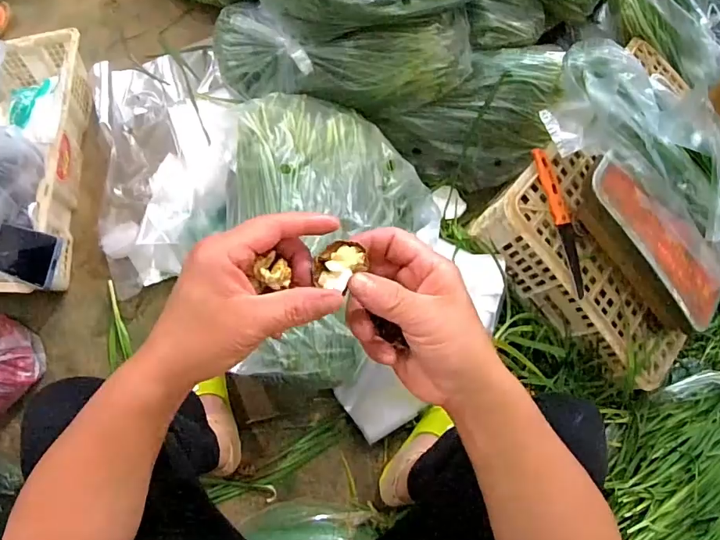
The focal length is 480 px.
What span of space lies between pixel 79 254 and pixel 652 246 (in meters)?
0.90

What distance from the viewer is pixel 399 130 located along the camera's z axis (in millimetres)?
752

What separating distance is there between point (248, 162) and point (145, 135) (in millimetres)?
287

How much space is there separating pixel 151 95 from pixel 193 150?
17.3 cm

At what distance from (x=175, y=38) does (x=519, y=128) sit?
0.68 metres

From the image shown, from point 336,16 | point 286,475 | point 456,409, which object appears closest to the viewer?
point 456,409

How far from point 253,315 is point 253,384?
0.48 meters

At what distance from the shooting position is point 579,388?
0.72m

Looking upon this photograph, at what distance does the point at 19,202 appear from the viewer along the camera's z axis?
57.0 centimetres

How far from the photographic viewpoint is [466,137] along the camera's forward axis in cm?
75.5

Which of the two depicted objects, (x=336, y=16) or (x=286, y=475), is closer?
(x=336, y=16)

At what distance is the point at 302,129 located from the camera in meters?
0.66

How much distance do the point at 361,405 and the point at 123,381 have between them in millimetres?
507

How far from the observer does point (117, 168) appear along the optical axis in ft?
2.40

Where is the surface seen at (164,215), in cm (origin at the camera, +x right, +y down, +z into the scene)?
(-29.1, -8.1, 67.4)

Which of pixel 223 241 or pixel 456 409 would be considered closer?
pixel 223 241

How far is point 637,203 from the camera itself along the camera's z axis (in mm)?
574

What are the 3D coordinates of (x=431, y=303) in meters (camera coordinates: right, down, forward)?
(0.042, 0.020, 0.276)

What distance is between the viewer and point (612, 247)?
636mm

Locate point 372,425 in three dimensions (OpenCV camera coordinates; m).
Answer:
(0.027, 0.235, 0.705)

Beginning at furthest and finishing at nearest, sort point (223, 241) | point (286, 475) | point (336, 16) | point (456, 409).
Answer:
point (286, 475)
point (336, 16)
point (456, 409)
point (223, 241)

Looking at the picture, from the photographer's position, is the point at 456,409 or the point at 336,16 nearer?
the point at 456,409

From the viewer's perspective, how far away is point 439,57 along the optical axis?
668 millimetres
